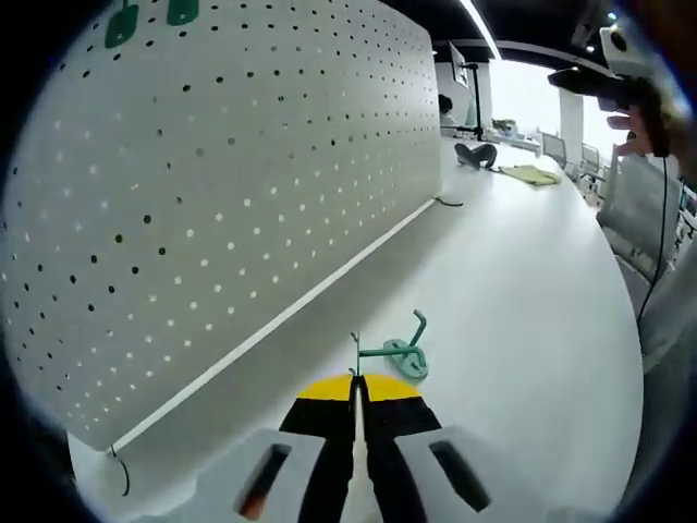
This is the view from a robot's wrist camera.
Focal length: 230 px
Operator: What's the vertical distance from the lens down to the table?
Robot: It's 6.8 inches up.
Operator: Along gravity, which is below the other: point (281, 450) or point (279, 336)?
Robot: Point (279, 336) is lower.
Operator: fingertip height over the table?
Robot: The tips are 2.4 inches up.
